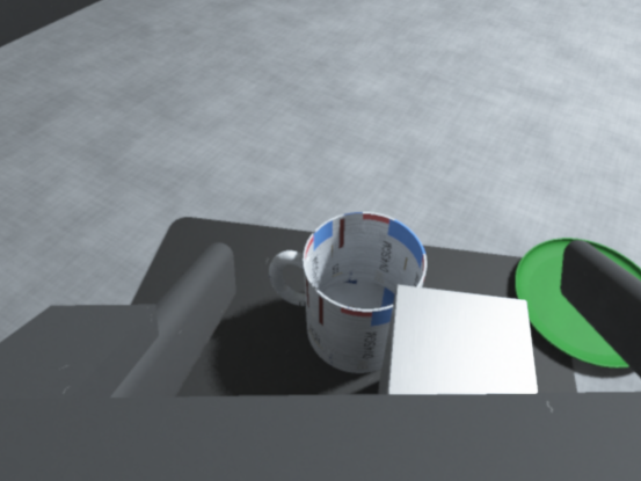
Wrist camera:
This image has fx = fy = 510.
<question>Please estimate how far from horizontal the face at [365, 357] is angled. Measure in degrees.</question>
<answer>90°</answer>
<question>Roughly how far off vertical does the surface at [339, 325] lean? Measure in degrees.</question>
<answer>0°</answer>
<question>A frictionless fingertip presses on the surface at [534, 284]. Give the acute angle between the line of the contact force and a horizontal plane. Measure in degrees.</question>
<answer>89°</answer>
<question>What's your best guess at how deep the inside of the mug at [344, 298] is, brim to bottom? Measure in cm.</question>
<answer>8.8 centimeters</answer>
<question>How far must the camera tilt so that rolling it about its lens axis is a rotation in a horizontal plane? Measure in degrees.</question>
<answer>39°</answer>
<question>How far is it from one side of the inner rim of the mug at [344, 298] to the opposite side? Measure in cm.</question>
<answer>8.4 centimeters</answer>
